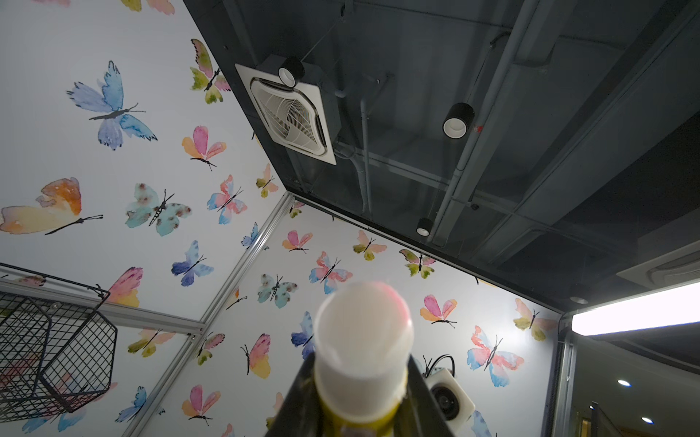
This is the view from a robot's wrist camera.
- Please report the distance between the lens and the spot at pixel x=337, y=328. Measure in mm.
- 61 millimeters
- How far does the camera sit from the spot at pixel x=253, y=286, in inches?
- 34.3 inches
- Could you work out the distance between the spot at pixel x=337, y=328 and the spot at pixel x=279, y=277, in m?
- 0.867 meters
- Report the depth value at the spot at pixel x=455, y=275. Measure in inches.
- 32.2 inches
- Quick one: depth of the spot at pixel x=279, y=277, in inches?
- 34.4 inches
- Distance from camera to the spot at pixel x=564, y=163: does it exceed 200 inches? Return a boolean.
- False
